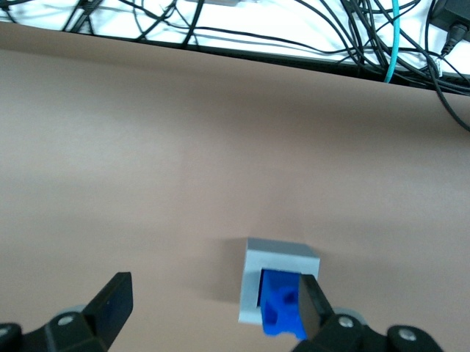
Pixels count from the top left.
Looking down the gripper's axis, how far ahead of the tips is the bright-blue plastic chunk, in mm? Just the number. 140
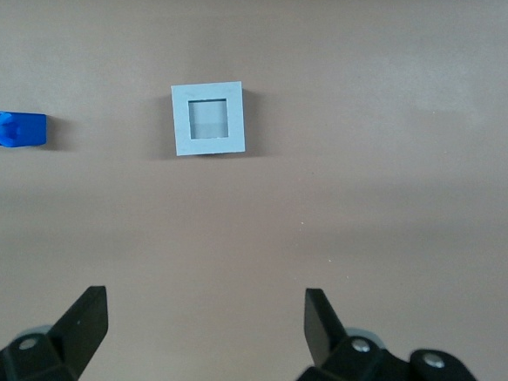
Looking down the gripper's axis, how far ahead of the tips is the bright-blue plastic chunk at (3, 128), in mm? Just the number. 289
